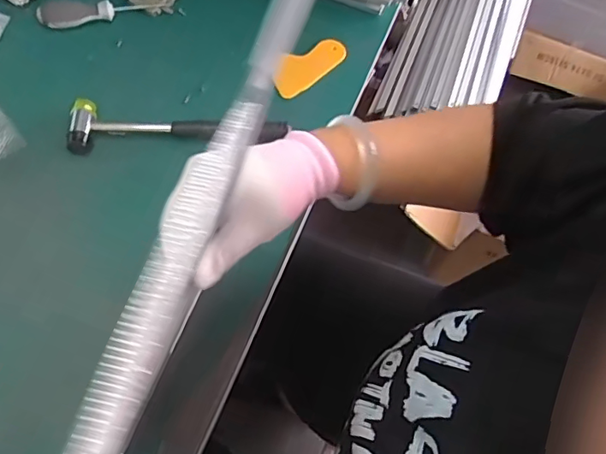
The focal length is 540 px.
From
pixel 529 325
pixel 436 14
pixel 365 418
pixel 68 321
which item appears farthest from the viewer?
pixel 436 14

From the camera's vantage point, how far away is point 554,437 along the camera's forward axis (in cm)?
27.1

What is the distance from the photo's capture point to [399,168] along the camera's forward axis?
1.427ft

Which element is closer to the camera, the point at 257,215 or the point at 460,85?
the point at 257,215

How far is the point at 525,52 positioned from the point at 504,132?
2.698ft

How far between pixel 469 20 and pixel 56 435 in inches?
37.99

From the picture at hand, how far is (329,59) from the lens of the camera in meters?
0.673

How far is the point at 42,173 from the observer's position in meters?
0.566

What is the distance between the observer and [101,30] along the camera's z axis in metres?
0.661

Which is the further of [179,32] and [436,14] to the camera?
[436,14]

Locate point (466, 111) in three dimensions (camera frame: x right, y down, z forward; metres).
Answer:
(0.141, -0.099, 0.461)

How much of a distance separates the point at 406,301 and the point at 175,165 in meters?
0.369

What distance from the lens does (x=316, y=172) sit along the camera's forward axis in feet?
1.278

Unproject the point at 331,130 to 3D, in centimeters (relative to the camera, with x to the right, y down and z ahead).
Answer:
(2.3, -7.7, 42.7)

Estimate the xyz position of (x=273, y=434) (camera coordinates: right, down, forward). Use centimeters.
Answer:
(-6.0, 42.5, 109.7)

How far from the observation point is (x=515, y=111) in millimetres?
447

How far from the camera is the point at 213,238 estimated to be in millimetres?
374

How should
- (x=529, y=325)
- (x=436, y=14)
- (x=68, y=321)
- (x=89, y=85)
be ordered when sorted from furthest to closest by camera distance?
1. (x=436, y=14)
2. (x=89, y=85)
3. (x=68, y=321)
4. (x=529, y=325)

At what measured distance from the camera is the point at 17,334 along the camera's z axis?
0.503 metres

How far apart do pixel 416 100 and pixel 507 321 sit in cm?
83.4

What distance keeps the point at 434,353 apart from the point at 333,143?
0.178 m

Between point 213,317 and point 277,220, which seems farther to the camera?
point 213,317

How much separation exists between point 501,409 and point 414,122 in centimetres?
24.5
